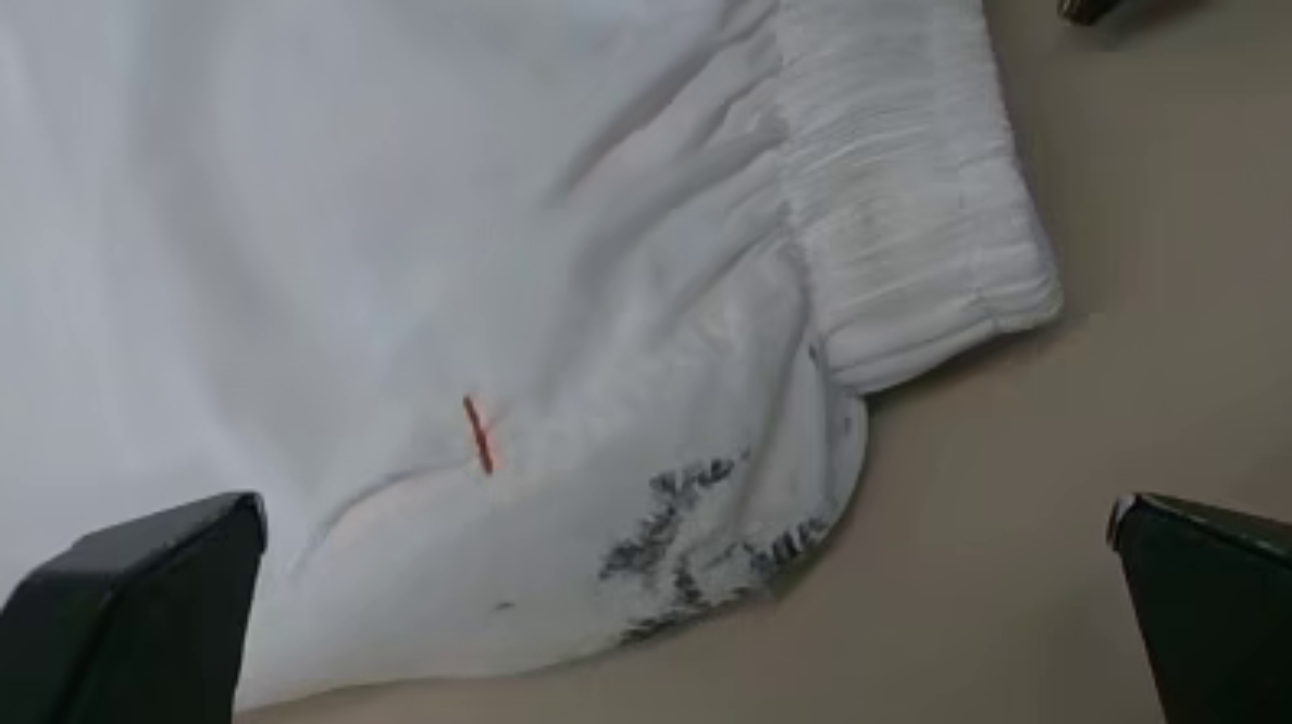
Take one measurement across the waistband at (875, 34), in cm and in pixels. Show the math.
Actual size ~ 2.6 cm
Opposite edges: (778, 48), (984, 19)
Apparent size = sqrt((984 - 778)**2 + (48 - 19)**2) = 208 px
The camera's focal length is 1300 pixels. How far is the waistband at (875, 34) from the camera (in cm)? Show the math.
Depth = focal length * actual size / apparent size = 1300 * 2.6 / 208 = 16.2 cm
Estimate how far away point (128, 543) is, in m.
0.085
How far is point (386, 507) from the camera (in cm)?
17.1
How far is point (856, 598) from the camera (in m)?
0.143
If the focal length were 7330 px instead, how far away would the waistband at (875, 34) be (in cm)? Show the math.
Depth = focal length * actual size / apparent size = 7330 * 2.6 / 208 = 91.6 cm
